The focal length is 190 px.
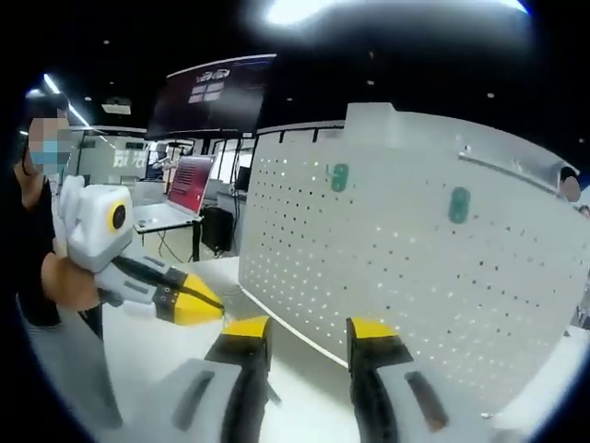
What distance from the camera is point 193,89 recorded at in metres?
0.55

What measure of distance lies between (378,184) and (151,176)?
5492mm

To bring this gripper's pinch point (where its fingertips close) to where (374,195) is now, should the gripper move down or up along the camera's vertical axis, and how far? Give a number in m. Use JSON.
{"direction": "up", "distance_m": 0.100}

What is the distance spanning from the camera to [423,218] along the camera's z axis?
0.716 feet

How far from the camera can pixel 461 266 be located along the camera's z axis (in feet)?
0.61

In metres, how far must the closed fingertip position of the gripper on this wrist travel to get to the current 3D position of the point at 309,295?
0.22

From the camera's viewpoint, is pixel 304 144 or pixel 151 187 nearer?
pixel 304 144

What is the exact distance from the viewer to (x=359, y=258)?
0.912 feet

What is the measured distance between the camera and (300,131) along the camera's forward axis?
13.535ft

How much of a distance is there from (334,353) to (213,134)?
2.415ft

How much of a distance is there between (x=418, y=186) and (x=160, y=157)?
626.3cm

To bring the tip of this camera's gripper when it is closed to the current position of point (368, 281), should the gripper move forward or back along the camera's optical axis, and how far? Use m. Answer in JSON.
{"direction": "forward", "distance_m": 0.142}

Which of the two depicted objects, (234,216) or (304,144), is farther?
(234,216)

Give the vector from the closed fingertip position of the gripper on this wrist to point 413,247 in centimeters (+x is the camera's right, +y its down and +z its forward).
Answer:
(12.8, -2.8, 10.0)

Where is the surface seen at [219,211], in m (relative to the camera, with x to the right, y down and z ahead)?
(-1.168, -0.200, 2.431)

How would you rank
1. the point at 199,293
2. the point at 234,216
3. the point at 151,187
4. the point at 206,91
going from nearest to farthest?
the point at 199,293 < the point at 206,91 < the point at 234,216 < the point at 151,187

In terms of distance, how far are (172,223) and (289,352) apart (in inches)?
21.67

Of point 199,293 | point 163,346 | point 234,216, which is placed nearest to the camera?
point 199,293

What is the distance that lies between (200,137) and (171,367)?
2.363 ft

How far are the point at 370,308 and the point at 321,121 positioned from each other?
13.339 ft

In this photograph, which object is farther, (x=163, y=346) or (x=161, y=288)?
(x=163, y=346)

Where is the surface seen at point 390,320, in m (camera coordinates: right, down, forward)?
(0.123, 0.138, 0.245)

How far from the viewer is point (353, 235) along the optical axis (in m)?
0.28

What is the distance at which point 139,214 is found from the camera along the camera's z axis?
0.55 m

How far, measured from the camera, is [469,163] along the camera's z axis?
172 millimetres

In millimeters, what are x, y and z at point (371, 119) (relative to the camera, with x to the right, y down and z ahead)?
(992, -1638, 2544)

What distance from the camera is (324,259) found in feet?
1.04
